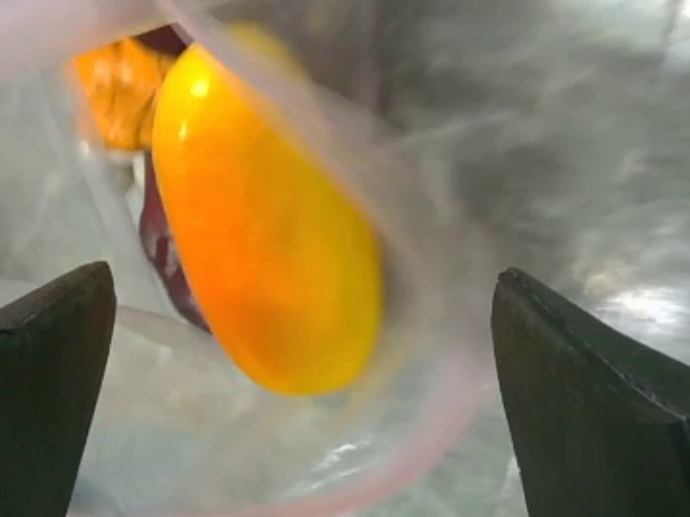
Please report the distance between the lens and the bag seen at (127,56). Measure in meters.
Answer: 0.294 m
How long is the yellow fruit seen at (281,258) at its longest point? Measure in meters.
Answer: 0.102 m
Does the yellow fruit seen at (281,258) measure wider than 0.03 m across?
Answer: yes
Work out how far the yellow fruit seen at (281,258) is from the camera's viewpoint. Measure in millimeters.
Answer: 228 mm
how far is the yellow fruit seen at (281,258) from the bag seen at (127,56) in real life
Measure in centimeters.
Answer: 11.7 cm
